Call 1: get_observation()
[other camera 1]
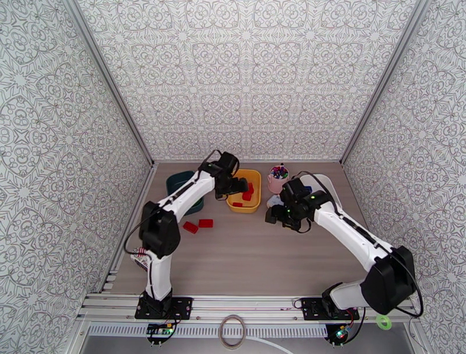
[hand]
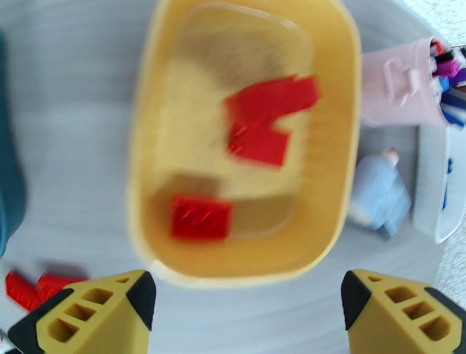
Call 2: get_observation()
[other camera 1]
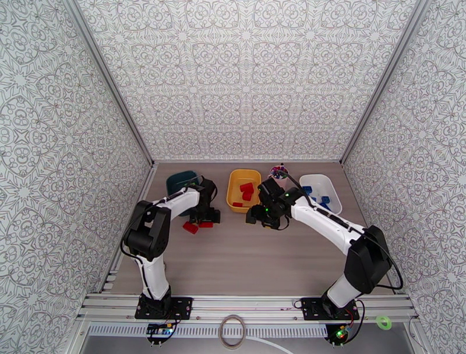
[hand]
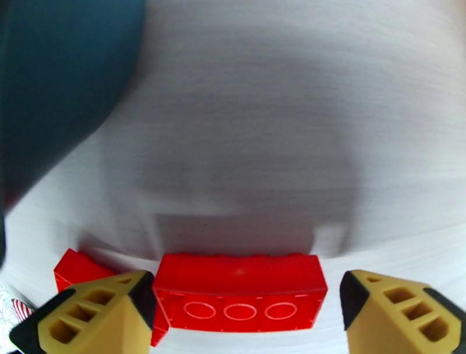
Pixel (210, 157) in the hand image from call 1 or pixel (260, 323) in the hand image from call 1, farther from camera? pixel (260, 323) in the hand image from call 1
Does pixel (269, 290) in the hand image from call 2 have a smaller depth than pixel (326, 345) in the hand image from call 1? yes
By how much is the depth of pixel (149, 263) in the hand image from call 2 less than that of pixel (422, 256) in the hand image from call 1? 28.6 cm
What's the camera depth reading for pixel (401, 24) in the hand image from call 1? 28.5 cm
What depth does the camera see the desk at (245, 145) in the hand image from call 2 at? 7.7 cm
